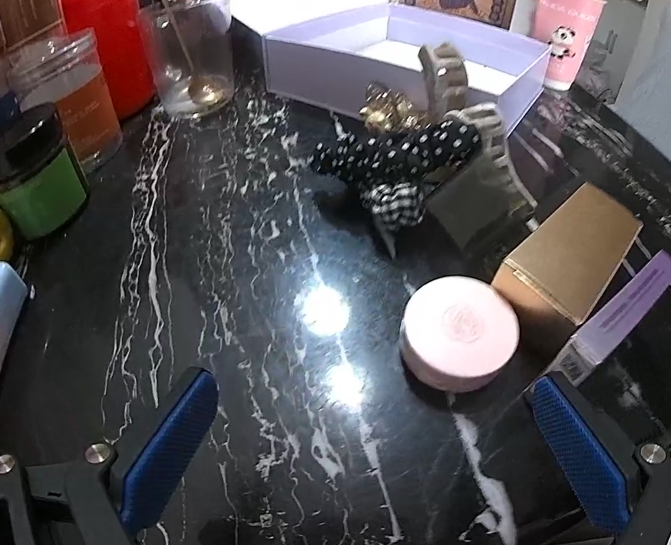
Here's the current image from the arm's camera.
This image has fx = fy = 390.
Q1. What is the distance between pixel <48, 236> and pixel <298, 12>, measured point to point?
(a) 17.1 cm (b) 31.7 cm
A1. b

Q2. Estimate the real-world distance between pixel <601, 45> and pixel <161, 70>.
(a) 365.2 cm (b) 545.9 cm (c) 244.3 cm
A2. c

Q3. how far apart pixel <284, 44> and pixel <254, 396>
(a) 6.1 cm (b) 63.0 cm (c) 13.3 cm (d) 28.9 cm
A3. d

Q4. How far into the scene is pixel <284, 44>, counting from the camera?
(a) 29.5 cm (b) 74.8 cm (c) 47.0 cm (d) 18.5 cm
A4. a

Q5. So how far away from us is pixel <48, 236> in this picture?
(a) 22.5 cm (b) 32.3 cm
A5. a

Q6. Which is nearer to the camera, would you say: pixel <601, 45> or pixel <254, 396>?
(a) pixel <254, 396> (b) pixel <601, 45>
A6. a

